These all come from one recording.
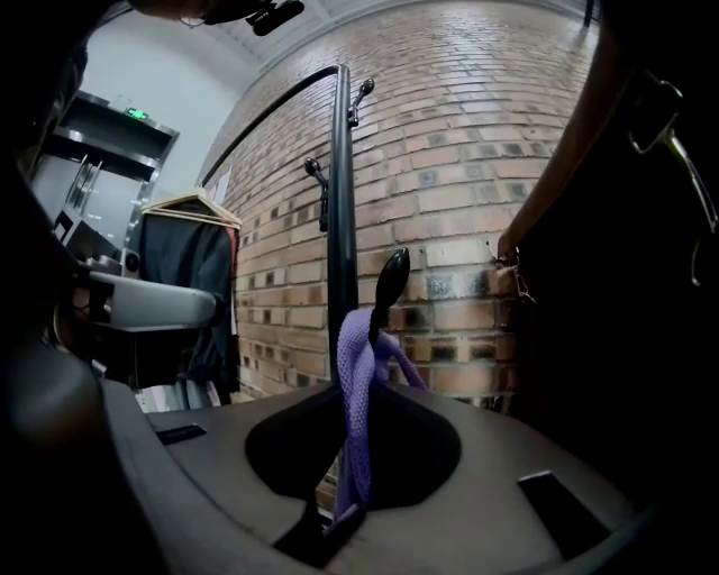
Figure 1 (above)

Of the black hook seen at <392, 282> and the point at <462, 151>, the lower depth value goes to the black hook seen at <392, 282>.
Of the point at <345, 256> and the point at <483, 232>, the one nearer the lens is the point at <345, 256>.
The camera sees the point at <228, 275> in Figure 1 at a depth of 58.5 cm.
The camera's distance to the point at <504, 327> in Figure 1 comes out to 25.8 cm.
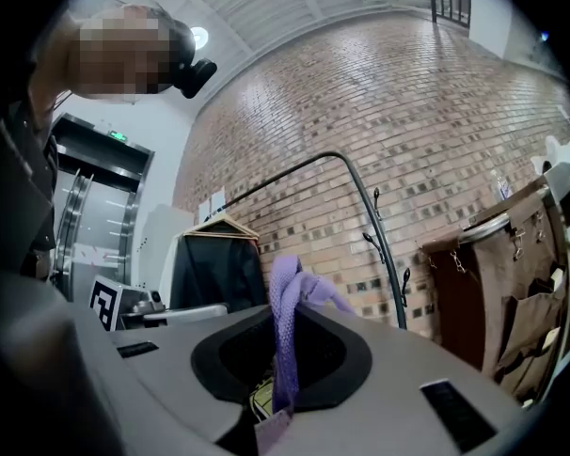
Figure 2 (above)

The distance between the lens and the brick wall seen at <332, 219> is 72.8 cm.
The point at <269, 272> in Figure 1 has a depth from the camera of 53.1 cm.
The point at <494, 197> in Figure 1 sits 27.5 cm from the camera.
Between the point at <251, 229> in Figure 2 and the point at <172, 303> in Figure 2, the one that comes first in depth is the point at <172, 303> in Figure 2.
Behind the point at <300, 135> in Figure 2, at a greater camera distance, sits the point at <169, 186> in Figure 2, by 120.3 cm.
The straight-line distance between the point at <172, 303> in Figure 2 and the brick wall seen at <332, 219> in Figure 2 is 89.7 cm.
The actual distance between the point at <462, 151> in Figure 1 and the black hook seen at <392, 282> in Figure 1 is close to 43.6 cm.
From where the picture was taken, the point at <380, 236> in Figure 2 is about 40.4 cm away.
